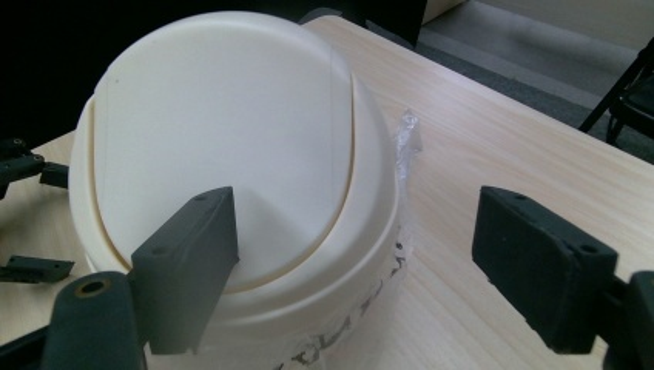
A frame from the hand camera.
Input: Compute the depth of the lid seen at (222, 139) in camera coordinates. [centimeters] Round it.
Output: 13 cm.
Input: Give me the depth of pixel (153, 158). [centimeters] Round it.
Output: 12 cm.
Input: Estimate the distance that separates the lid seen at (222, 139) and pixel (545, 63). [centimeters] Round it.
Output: 190 cm.
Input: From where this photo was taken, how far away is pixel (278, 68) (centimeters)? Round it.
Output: 13 cm.
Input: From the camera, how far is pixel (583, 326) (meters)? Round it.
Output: 0.07 m.
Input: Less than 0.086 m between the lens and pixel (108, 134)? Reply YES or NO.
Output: NO.
